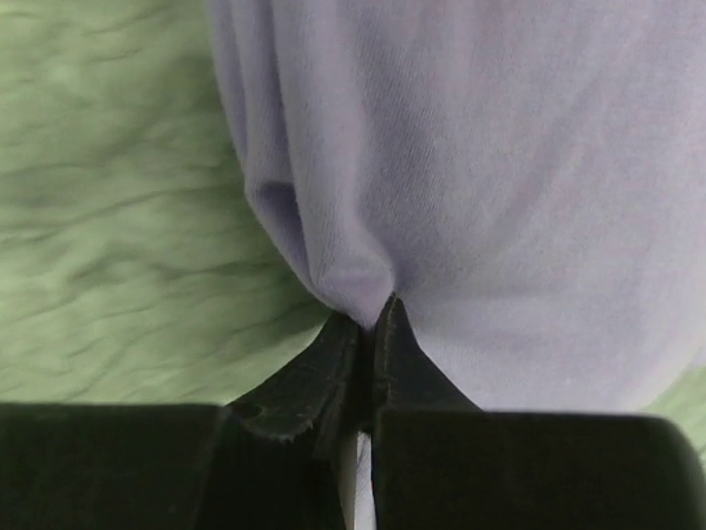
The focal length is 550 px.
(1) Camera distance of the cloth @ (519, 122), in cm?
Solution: 13.9
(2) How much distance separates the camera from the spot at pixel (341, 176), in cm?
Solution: 12.0
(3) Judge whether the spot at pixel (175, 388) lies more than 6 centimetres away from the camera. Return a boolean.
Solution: True
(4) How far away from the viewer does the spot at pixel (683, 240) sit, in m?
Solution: 0.196
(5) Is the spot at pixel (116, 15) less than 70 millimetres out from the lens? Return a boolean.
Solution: False
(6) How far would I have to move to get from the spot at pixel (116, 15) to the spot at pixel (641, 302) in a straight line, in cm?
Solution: 19.4
